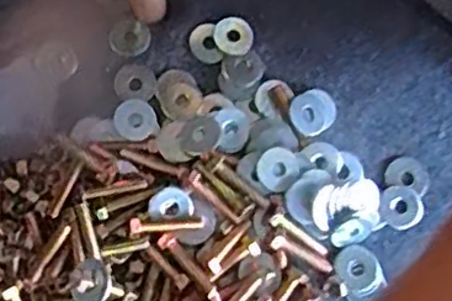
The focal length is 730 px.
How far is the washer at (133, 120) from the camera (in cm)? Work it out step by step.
Opposite edges: (112, 121), (157, 121)
Actual span ≈ 2.6 cm
Apparent span = 157 - 112 = 45 px
Depth = focal length * actual span / apparent span = 730 * 2.6 / 45 = 42.2 cm
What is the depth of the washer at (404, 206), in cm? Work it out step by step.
Opposite edges: (401, 186), (401, 231)
Actual span ≈ 2.6 cm
Apparent span = 231 - 186 = 45 px
Depth = focal length * actual span / apparent span = 730 * 2.6 / 45 = 42.2 cm
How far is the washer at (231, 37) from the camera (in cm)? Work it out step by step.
Opposite edges: (213, 37), (253, 37)
Actual span ≈ 2.5 cm
Apparent span = 253 - 213 = 40 px
Depth = focal length * actual span / apparent span = 730 * 2.5 / 40 = 45.6 cm
